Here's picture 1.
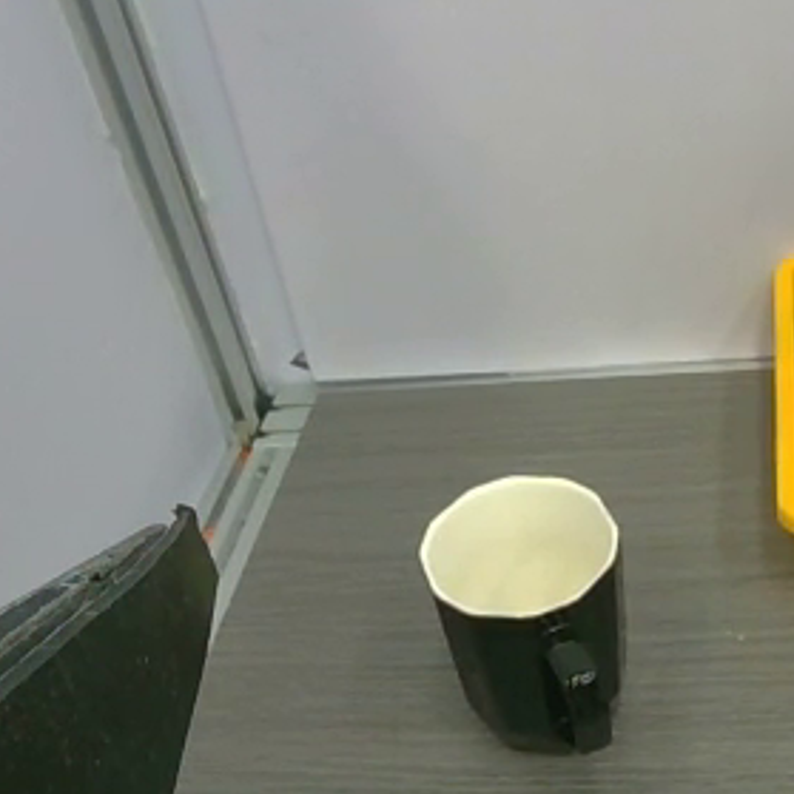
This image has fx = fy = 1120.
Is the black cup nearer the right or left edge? right
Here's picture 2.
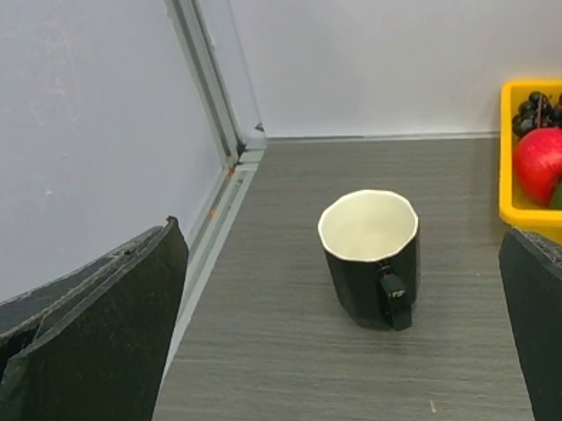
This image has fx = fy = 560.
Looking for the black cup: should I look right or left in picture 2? right
